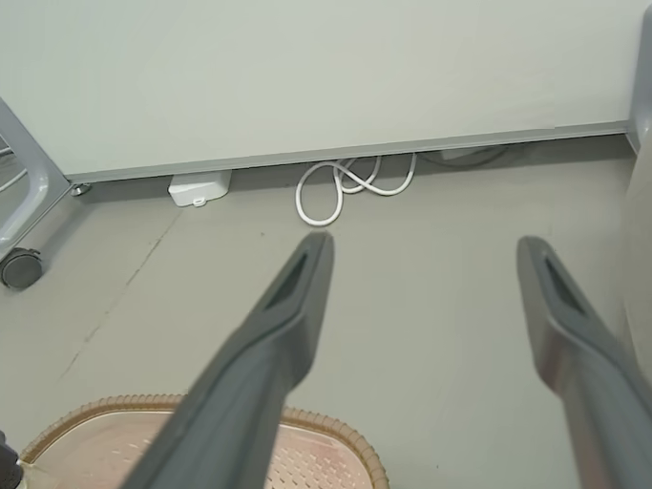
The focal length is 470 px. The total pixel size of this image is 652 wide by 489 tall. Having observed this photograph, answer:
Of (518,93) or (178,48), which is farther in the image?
(178,48)

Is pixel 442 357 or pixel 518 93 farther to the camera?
pixel 518 93

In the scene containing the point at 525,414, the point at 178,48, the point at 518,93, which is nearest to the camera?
the point at 525,414

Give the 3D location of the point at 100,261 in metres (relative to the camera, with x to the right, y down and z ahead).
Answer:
(-0.341, 0.024, 0.805)

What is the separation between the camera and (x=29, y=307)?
2.552 ft

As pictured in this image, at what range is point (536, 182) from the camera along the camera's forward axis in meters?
0.638

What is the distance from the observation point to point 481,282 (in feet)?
1.809

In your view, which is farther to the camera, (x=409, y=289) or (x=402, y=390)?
(x=409, y=289)

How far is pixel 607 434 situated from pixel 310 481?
36.2cm

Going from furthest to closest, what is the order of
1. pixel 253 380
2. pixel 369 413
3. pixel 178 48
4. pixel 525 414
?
pixel 178 48 > pixel 369 413 > pixel 525 414 > pixel 253 380

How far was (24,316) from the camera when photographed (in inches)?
30.14

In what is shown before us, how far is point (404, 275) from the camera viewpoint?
0.597 meters

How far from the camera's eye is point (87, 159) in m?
0.842

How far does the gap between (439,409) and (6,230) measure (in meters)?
0.703

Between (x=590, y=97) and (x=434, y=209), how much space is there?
26.2cm

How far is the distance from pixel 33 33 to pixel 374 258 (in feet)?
1.771

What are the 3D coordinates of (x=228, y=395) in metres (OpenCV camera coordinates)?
(-0.014, 0.022, 0.072)

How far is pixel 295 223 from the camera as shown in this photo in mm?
731

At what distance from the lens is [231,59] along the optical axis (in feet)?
2.097

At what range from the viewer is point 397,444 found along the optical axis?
45.6 cm

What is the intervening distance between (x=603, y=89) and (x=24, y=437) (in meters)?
0.815

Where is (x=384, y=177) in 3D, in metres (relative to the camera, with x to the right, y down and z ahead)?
(0.092, -0.109, 0.746)

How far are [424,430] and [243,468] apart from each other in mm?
430
